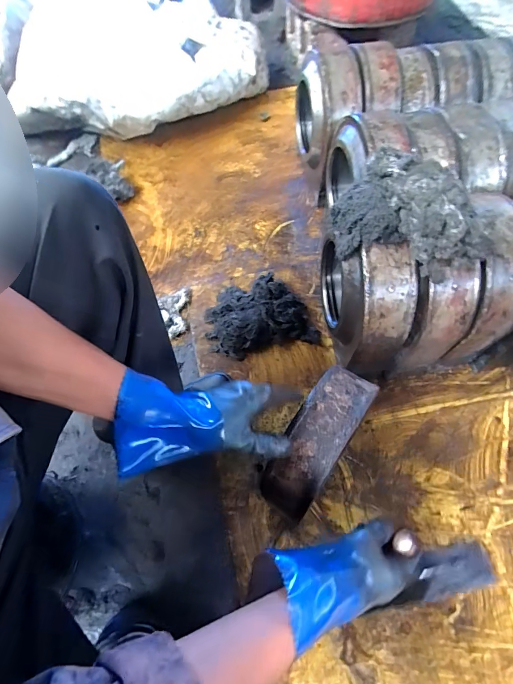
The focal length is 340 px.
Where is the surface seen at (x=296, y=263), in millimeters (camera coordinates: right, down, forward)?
(111, -213, 963)

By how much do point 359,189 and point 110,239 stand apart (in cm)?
38.1

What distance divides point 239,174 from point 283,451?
1.022 m

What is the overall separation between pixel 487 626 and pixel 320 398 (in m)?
0.497

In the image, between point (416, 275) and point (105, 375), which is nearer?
point (105, 375)

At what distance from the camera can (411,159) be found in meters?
0.492

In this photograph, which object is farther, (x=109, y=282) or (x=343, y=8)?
(x=343, y=8)

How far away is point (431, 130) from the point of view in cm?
72.1

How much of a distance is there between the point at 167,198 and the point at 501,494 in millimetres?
1149

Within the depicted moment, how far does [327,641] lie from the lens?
0.535 metres

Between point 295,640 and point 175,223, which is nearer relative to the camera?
point 295,640

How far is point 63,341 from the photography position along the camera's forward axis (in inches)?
13.58

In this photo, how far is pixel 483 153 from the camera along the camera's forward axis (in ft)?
2.350

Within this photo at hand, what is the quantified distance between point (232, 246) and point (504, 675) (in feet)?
3.470

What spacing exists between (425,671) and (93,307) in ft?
2.436

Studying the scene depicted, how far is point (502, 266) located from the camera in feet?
1.802

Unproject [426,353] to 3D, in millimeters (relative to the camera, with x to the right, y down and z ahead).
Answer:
(320, 24, 636)

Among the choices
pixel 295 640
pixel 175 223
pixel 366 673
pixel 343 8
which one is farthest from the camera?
pixel 343 8

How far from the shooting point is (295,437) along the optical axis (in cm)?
46.1

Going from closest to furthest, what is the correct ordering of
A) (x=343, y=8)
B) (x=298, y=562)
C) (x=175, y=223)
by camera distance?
(x=298, y=562) → (x=175, y=223) → (x=343, y=8)

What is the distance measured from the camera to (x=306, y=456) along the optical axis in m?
0.449

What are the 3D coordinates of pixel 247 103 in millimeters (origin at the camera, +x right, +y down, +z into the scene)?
(-31, -865, 1322)

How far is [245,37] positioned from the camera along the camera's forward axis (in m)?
1.190
